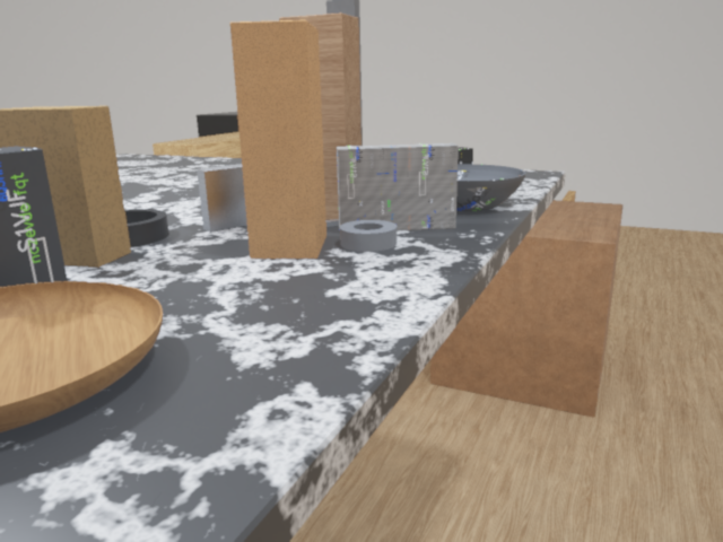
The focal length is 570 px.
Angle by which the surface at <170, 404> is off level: 0°
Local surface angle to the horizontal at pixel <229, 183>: 90°
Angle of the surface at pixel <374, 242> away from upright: 0°
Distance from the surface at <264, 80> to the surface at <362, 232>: 173 mm
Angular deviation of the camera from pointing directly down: 72°
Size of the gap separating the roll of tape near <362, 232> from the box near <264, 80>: 18 mm
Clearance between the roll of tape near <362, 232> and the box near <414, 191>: 18 mm
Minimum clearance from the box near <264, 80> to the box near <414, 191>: 17 mm
